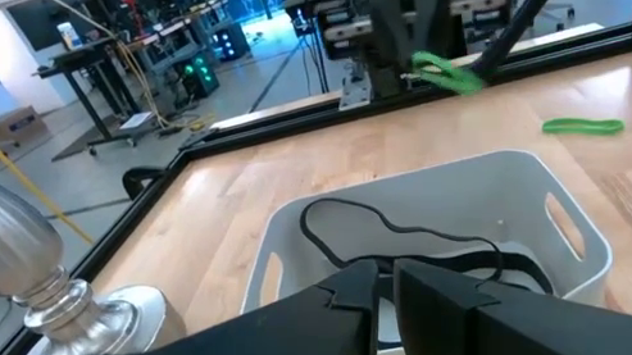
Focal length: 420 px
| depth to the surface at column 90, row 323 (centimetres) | 32.0 |
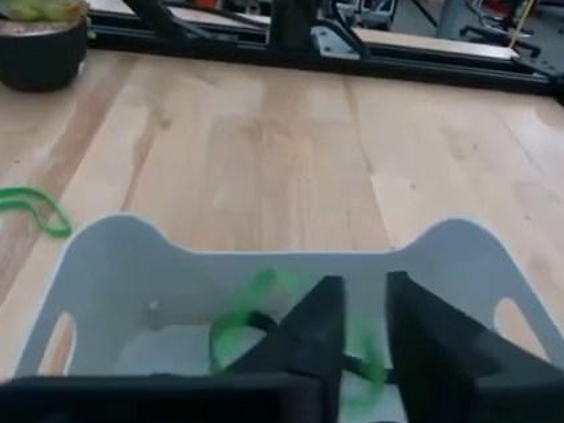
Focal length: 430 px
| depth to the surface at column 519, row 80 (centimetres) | 54.1 |
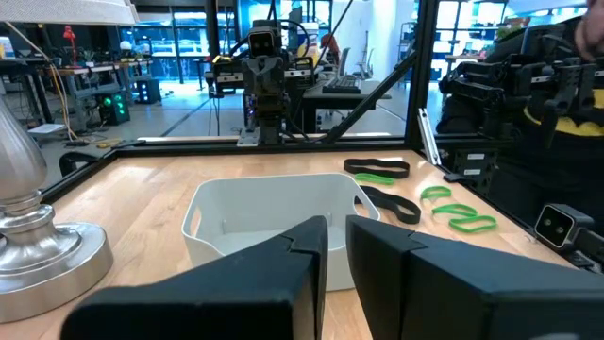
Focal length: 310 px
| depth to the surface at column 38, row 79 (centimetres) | 311.6 |
